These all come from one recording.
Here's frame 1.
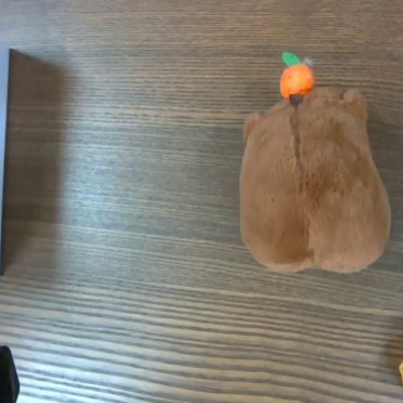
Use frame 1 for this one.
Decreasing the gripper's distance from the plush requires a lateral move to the right.
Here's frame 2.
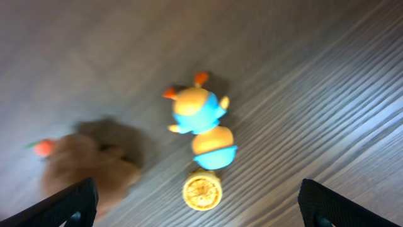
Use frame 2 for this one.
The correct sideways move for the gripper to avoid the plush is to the right.
